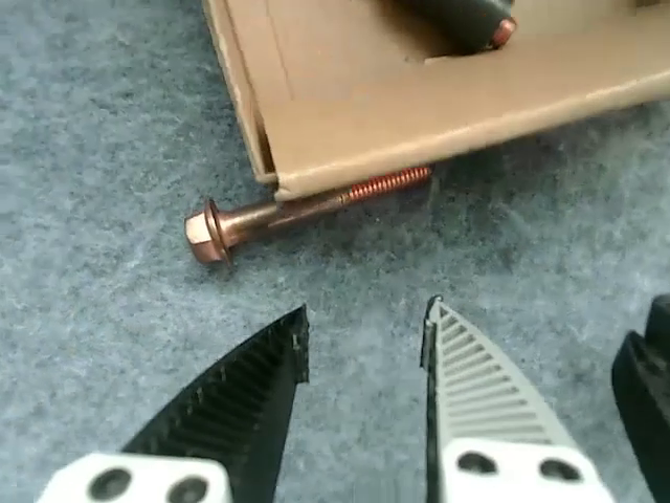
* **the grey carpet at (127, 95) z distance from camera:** 14 cm
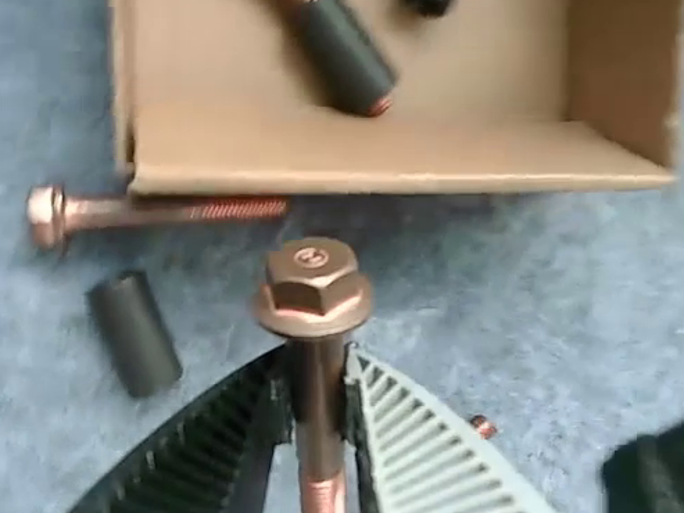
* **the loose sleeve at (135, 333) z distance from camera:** 18 cm
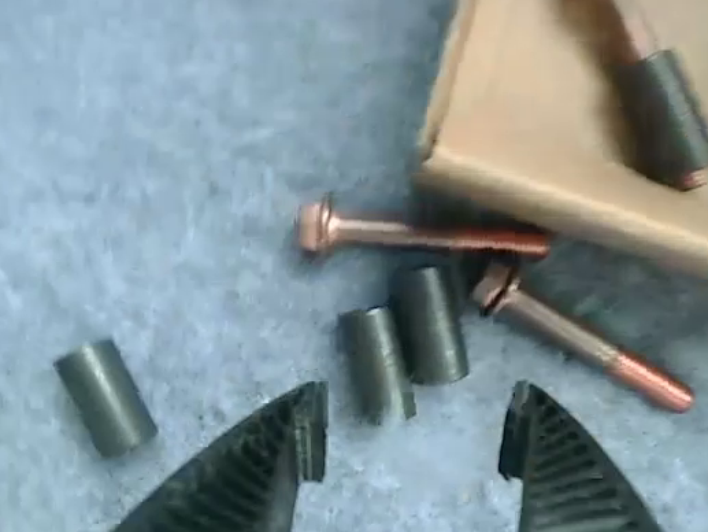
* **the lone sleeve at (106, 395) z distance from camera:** 18 cm
